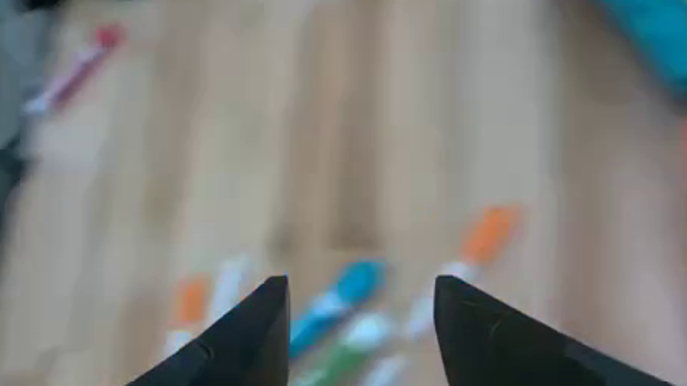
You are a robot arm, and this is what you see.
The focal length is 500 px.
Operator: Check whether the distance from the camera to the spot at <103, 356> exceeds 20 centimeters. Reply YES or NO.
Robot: YES
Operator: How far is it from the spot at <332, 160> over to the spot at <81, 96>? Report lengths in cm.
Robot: ~30 centimeters
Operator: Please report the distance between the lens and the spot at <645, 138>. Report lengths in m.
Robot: ~0.26 meters
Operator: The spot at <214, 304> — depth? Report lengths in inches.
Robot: ~13 inches
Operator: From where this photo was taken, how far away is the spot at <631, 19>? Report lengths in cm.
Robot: ~25 centimeters
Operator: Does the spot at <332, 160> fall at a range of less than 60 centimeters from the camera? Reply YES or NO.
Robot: YES
